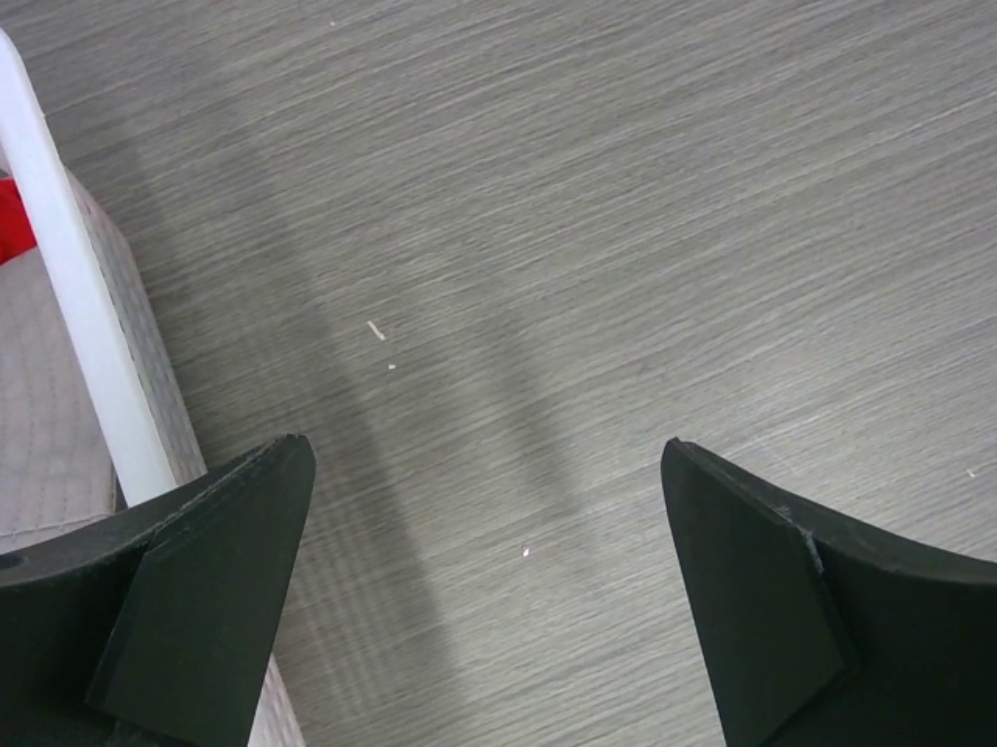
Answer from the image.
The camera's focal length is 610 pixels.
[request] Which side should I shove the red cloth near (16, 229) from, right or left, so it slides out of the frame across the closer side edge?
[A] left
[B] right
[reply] B
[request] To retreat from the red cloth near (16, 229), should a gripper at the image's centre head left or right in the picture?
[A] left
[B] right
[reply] B
